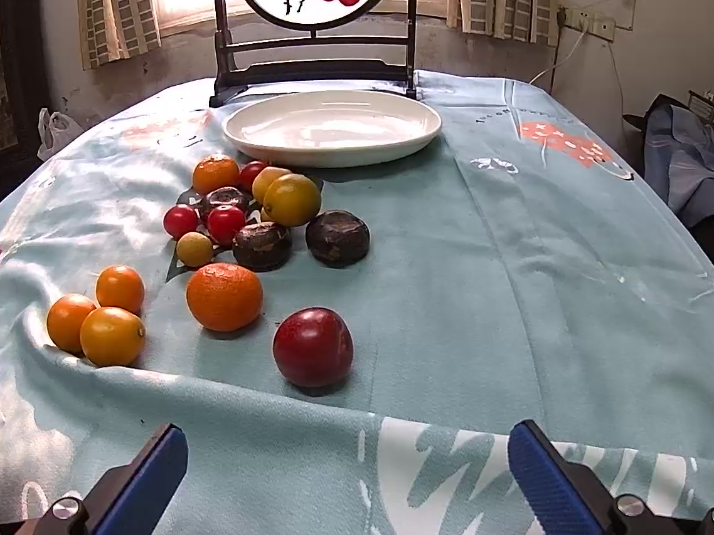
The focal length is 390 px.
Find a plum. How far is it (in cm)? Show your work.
Pixel: (312, 347)
Endpoints: (301, 309), (325, 390)
Apparent span = √((325 − 301)² + (390 − 309)²) = 84 px
Physical span ≈ 4.0 cm
Distance from the camera = focal length × physical span ÷ apparent span = 390 × 4.0 ÷ 84 = 18.6 cm
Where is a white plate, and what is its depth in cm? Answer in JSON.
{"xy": [333, 128], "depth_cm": 44.8}
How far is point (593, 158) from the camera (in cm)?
40.3
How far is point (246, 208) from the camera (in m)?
0.312
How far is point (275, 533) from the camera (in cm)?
12.9
